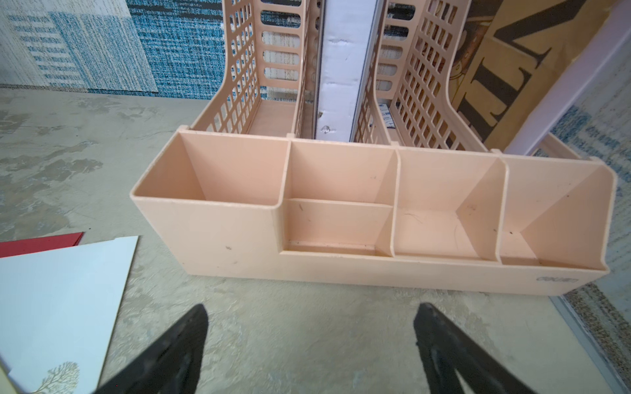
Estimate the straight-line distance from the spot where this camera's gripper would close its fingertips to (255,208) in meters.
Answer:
0.065

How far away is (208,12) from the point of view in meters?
0.360

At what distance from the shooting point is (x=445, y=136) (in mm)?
239

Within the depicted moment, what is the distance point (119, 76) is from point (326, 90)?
437 mm

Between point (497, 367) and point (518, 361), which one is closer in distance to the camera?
point (497, 367)

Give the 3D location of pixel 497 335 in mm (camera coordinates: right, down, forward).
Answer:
(149, 105, 177)

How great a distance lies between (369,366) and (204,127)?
0.221 m

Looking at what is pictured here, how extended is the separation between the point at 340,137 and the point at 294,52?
0.192 meters

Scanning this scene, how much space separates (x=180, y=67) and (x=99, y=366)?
432mm

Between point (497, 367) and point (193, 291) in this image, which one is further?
point (193, 291)

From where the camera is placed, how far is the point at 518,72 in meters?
0.171

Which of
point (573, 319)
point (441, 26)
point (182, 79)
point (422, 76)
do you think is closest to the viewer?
point (573, 319)

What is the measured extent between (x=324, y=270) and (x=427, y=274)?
8.2cm

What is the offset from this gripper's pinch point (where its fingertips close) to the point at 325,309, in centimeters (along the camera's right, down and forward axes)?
(1.1, 3.7, 8.7)

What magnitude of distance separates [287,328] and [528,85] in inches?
9.73

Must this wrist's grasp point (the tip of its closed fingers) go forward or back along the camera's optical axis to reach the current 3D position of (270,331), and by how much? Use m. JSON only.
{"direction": "forward", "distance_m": 0.073}

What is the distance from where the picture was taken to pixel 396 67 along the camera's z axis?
0.370 m

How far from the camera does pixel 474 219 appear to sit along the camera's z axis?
0.196 meters

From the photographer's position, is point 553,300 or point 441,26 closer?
point 553,300

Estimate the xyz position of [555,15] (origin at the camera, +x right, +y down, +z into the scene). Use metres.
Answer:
(0.162, -0.111, 0.147)

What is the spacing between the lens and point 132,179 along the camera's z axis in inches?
10.38

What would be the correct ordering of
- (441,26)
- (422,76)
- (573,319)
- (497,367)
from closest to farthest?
(497,367) → (573,319) → (441,26) → (422,76)

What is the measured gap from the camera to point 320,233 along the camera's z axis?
19.6 centimetres

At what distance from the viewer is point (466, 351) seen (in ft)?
0.226

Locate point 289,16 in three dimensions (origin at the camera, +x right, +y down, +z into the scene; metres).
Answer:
(-0.035, -0.260, 0.346)

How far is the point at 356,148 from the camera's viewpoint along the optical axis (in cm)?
17.1

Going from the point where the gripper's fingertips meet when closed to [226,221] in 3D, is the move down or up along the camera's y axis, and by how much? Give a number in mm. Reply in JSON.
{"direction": "up", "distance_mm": 36}
